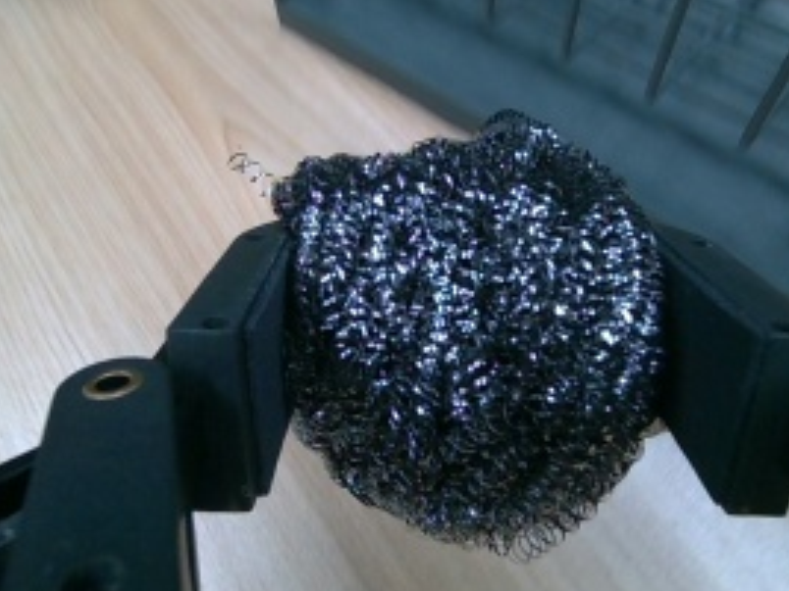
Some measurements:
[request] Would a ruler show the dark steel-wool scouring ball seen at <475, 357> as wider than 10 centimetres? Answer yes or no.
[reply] No.
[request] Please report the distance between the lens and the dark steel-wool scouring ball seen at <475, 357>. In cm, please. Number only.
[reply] 8.1
